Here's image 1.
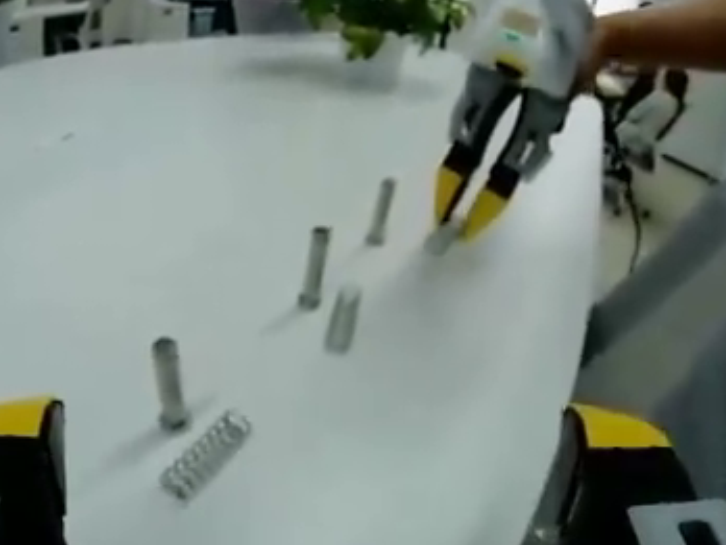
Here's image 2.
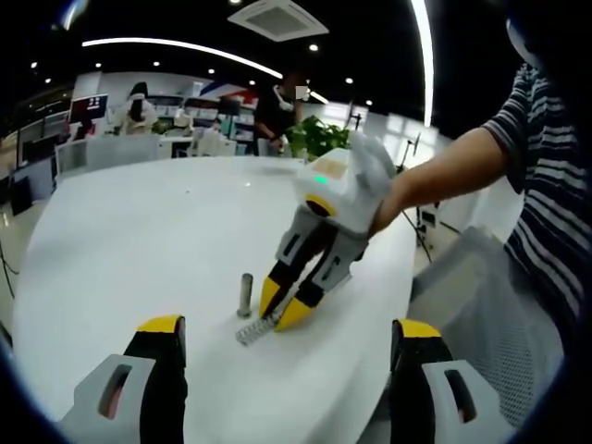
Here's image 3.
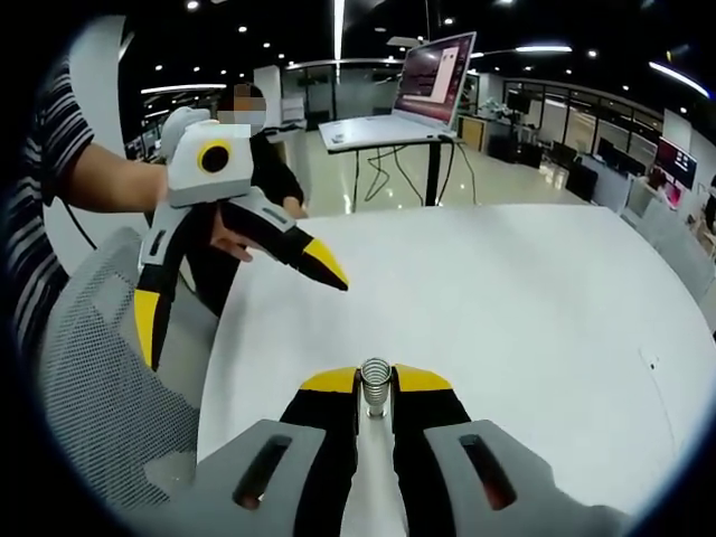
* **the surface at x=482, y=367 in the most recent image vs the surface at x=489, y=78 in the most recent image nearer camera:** the surface at x=482, y=367 in the most recent image
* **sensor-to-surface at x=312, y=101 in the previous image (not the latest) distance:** 476.5 cm
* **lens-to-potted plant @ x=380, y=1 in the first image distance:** 76.2 cm
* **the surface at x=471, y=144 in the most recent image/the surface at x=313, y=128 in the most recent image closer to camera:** the surface at x=471, y=144 in the most recent image
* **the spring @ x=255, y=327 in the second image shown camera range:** 18.5 cm
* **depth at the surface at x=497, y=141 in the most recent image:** 377.4 cm
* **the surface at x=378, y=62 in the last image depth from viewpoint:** 399.9 cm
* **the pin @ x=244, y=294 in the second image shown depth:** 18.6 cm
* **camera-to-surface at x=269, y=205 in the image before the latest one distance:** 52.5 cm
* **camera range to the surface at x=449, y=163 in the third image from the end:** 32.5 cm
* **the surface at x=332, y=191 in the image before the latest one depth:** 13.5 cm
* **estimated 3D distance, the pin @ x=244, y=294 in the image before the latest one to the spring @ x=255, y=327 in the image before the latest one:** 3.9 cm
